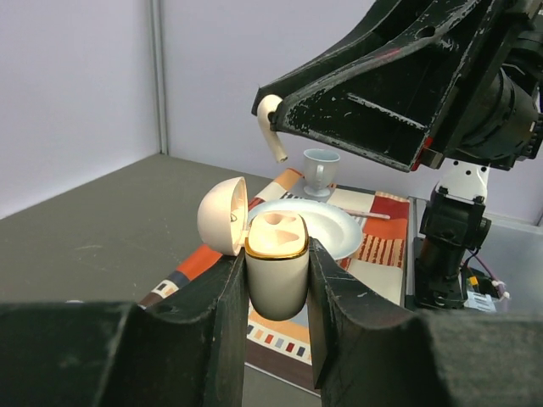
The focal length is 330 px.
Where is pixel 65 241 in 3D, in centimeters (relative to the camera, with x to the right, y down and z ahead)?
(-35.8, 6.3, 55.9)

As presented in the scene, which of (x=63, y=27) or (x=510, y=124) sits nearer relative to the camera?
(x=510, y=124)

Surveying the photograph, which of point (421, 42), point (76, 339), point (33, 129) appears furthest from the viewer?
point (33, 129)

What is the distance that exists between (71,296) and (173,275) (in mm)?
136

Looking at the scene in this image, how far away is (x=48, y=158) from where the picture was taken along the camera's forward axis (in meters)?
0.694

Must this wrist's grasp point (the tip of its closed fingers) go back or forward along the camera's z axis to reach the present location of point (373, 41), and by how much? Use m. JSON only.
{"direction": "forward", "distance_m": 0.023}

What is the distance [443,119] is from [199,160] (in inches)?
35.20

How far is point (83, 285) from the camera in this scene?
0.468 meters

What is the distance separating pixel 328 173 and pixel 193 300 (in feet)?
2.284

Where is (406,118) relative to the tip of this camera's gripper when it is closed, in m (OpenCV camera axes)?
(0.064, -0.062, 0.014)

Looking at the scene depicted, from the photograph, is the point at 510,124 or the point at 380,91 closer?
the point at 380,91

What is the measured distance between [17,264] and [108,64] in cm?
50.9

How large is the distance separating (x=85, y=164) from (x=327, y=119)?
31.19 inches

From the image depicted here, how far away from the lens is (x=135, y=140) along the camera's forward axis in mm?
921

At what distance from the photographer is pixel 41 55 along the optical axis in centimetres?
63.2

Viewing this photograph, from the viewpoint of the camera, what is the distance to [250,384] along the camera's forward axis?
1.181ft

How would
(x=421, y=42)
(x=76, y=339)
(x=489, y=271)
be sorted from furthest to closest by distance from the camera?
(x=489, y=271) > (x=421, y=42) > (x=76, y=339)

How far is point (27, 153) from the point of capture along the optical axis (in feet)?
2.133

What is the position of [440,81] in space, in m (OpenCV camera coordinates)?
(0.081, -0.060, 0.161)

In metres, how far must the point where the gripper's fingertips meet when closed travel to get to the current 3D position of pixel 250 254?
0.042

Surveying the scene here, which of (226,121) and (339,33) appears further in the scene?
(226,121)

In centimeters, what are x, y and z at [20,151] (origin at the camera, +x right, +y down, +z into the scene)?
(-49.6, -10.3, 63.7)

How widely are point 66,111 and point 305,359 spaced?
27.41 inches

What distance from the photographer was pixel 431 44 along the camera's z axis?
0.491ft

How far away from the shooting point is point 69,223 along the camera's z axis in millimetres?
609

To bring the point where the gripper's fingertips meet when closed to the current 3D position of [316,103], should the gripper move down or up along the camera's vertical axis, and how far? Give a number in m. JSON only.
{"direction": "up", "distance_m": 0.064}

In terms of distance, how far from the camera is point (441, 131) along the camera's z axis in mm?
177
